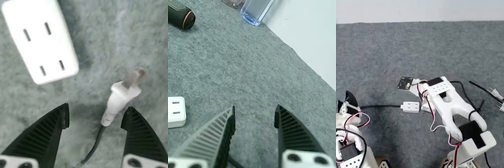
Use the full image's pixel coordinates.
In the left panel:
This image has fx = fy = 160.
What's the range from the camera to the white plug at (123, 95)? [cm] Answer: I'd say 12 cm.
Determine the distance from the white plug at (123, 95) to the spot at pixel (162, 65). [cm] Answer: It's about 4 cm.
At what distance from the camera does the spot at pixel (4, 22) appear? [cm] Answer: Roughly 10 cm from the viewpoint.
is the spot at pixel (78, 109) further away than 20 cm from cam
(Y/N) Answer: N.
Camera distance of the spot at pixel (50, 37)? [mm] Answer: The spot at pixel (50, 37) sits about 88 mm away.
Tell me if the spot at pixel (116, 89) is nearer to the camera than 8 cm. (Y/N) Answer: N.
